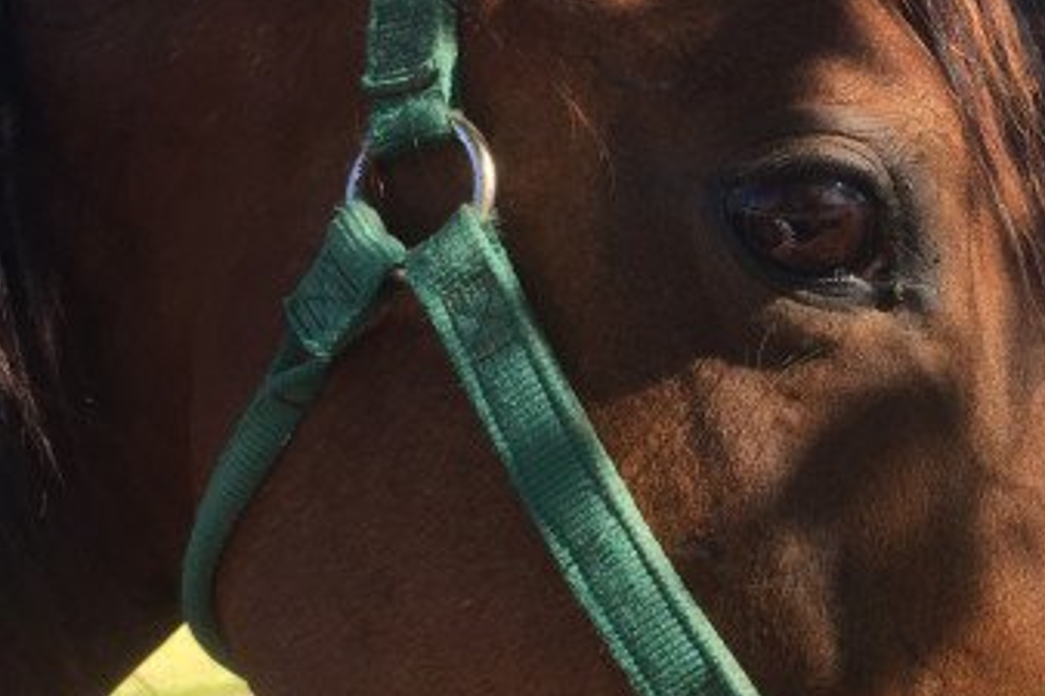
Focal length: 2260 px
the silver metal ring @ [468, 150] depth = 63.9 centimetres
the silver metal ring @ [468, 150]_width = 4.1 centimetres
